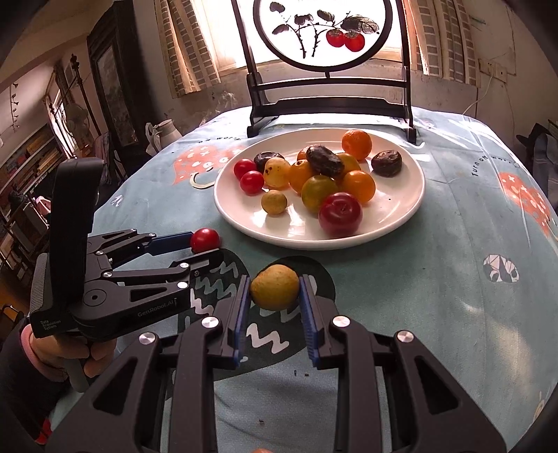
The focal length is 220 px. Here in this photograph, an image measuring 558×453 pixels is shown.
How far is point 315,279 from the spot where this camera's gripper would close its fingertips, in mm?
56

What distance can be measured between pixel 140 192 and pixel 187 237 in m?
0.229

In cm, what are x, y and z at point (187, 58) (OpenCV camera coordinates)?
(-49.2, -93.3, 82.8)

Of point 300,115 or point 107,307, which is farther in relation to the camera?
point 300,115

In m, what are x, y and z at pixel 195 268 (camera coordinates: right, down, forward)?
(-0.066, 0.034, 0.165)

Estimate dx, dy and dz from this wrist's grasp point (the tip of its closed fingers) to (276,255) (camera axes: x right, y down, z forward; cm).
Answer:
(-0.1, -1.0, 7.0)

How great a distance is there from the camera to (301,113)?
436mm

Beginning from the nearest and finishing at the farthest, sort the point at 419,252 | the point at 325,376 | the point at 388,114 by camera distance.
1. the point at 325,376
2. the point at 419,252
3. the point at 388,114

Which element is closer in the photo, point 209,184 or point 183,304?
point 183,304

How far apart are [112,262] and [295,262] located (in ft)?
0.545

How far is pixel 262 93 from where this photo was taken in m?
0.450

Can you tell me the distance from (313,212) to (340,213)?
0.058 metres

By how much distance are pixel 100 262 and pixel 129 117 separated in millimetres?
1627

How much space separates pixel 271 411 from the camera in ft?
0.346

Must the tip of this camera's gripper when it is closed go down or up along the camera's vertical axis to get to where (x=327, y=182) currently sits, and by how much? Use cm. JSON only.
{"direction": "up", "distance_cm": 8.0}

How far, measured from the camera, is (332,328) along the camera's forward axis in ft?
0.247

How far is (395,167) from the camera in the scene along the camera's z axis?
232mm

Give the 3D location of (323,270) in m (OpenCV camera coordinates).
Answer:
(0.041, 0.037, 0.180)

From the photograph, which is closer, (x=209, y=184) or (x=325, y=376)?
(x=325, y=376)

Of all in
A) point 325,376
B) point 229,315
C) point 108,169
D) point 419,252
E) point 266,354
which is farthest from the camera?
point 108,169

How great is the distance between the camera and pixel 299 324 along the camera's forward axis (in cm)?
15.3

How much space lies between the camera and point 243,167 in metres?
0.275

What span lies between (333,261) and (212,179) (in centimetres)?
23.8

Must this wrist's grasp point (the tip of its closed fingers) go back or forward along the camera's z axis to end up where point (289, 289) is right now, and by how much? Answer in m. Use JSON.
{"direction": "back", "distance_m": 0.020}

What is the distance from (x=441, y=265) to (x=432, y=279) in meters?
0.019

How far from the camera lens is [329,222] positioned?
173 millimetres

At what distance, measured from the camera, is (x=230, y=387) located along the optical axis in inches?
4.83
